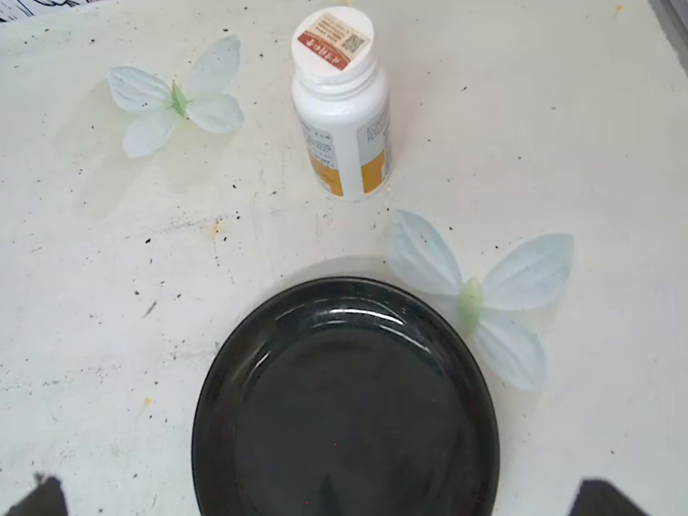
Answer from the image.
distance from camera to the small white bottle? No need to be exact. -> roughly 250 millimeters
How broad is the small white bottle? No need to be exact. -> roughly 47 millimeters
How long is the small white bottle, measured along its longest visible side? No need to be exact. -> roughly 108 millimeters
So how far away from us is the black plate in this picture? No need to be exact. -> roughly 265 millimeters
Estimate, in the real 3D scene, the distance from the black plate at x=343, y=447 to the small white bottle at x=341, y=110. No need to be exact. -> roughly 159 millimeters
